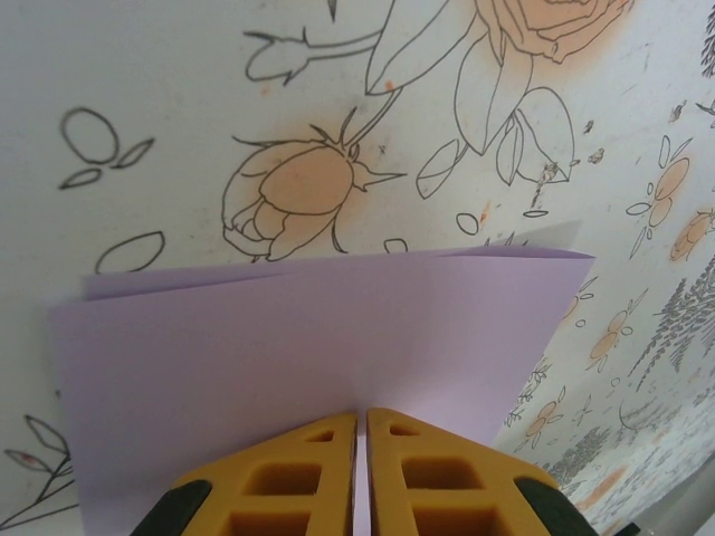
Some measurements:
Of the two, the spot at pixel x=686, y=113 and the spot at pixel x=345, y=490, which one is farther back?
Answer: spot at pixel x=686, y=113
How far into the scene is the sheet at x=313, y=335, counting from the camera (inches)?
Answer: 2.9
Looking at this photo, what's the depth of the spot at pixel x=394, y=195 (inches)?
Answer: 2.7
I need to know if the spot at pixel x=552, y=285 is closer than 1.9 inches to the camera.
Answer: no
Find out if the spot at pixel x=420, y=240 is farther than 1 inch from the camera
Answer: yes
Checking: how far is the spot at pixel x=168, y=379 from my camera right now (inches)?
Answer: 2.5
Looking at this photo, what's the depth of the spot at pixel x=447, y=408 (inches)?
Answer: 4.3
